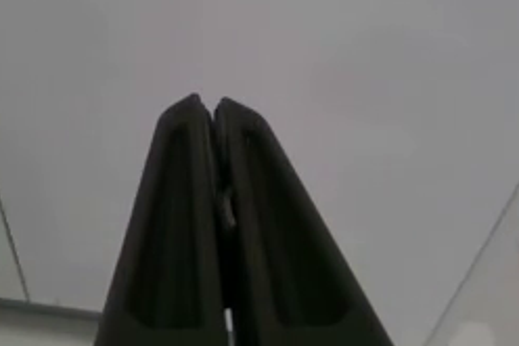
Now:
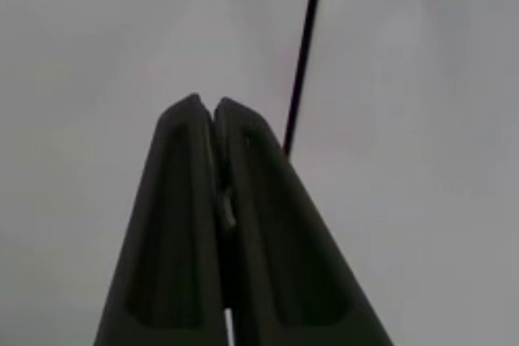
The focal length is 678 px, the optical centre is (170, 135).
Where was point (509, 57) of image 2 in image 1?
out of view
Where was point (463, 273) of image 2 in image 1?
[117, 112]
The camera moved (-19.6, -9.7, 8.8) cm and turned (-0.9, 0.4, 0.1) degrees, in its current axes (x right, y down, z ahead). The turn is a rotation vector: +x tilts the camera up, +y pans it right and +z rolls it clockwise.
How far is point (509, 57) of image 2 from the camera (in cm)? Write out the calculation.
Same point in image 1: out of view, so can't triangulate
Estimated depth ≈ 25.6 cm
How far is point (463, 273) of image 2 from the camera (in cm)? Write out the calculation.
Same point in image 1: (117, 112)
Lens distortion: small
Corrected for the turn = (117, 112) rotated by (0.9, -0.4, -0.1) degrees = (112, 101)
Shift in x = 112 - 463 = -351 px
Pixels from centre = 112 - 170 = -58 px
Depth = (focal length * move right - pixels from centre * move ahead) / shift = (678 * (-19.6) - (-58) * 8.8) / (-351) = (-13288.8 - (-510.4)) / (-351) = -12778.4 / (-351) = 36.4 cm
